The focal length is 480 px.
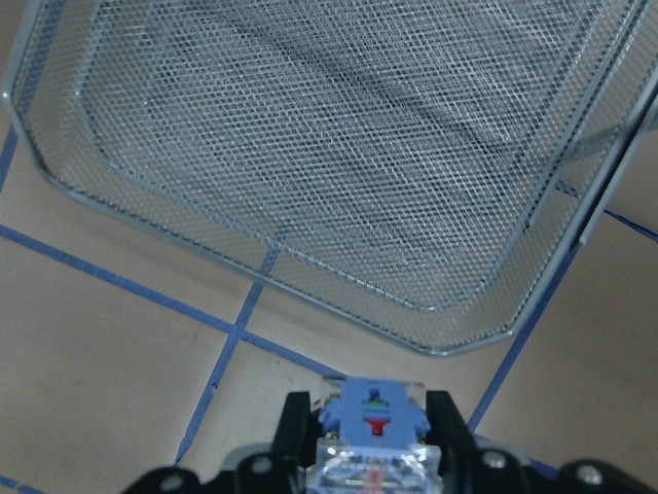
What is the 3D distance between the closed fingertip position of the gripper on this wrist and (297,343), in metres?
0.282

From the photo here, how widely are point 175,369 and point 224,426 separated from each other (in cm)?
7.2

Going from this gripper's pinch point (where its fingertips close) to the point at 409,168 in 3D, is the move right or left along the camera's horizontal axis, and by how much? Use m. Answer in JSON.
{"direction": "right", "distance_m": 0.049}

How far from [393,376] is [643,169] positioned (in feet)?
0.933

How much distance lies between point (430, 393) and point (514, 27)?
0.306 metres

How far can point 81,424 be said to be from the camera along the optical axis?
452mm

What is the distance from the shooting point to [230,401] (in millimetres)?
448

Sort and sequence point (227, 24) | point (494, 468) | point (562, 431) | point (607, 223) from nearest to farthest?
point (494, 468), point (227, 24), point (607, 223), point (562, 431)

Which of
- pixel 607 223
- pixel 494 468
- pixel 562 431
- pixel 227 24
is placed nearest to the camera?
pixel 494 468

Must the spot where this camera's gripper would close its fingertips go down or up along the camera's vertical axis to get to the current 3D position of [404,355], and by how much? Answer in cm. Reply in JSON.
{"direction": "down", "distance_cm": 4.3}

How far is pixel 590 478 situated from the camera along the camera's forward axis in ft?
0.331

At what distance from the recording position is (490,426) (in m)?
0.455

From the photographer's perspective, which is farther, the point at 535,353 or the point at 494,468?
the point at 535,353

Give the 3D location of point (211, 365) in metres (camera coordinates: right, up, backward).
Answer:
(-0.114, -0.113, -0.441)

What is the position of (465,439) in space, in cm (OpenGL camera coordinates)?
(3.4, -5.1, -12.3)

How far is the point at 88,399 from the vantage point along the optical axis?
1.465 ft

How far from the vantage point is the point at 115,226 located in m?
0.414

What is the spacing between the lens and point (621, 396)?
45.0cm

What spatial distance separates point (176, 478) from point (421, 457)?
6.5 cm

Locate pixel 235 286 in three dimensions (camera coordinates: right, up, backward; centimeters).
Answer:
(-8.8, -3.8, -42.5)

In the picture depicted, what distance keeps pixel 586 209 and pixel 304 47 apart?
0.749 feet

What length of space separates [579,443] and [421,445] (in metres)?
0.414

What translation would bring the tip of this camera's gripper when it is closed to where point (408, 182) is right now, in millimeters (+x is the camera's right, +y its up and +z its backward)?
(48, 109, -219)

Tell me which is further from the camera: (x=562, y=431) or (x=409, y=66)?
(x=562, y=431)

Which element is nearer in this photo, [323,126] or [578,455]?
[323,126]

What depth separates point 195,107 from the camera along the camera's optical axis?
1.212 ft

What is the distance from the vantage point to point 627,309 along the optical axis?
1.421ft
